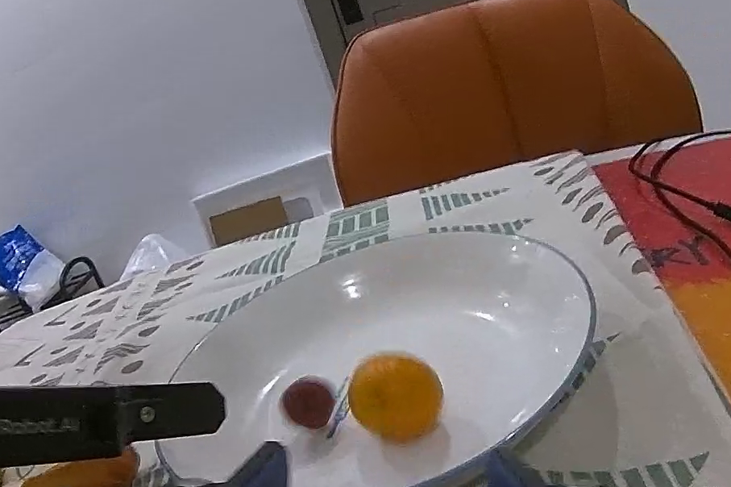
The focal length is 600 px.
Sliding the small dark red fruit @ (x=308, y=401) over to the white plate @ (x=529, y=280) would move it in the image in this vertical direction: up.
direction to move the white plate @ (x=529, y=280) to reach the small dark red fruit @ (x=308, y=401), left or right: left
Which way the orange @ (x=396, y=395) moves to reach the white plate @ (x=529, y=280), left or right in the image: right.
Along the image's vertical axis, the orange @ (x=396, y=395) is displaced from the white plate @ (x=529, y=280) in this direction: down.
